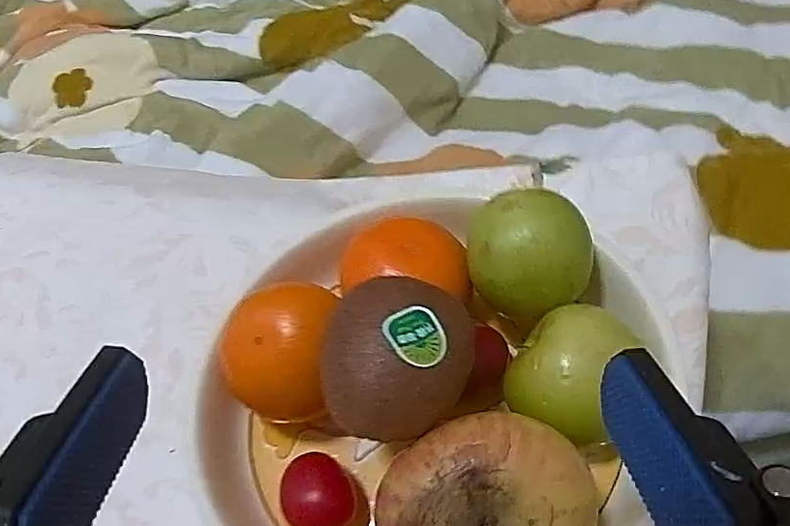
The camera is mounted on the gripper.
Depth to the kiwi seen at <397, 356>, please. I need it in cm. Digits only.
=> 18.3
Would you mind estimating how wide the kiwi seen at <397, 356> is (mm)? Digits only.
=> 49
